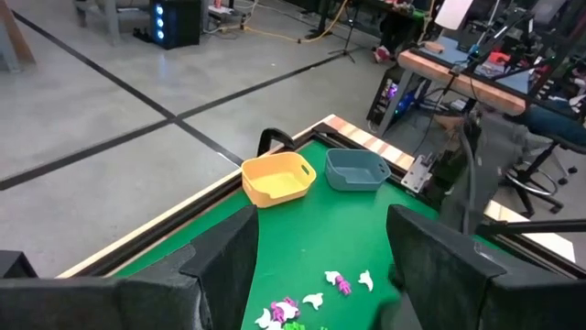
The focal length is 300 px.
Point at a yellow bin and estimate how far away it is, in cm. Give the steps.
Pixel: (279, 173)
Opposite edges: (242, 186), (314, 171)
Size in pixels = √((314 − 242)² + (186 − 171)²) = 74 px
Physical size ≈ 16.9 cm
Distance from the camera = focal length × physical size / size in pixels = 300 × 16.9 / 74 = 68.5 cm
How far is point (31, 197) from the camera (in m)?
1.586
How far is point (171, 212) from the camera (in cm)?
57.9
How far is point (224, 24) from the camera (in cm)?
452.1
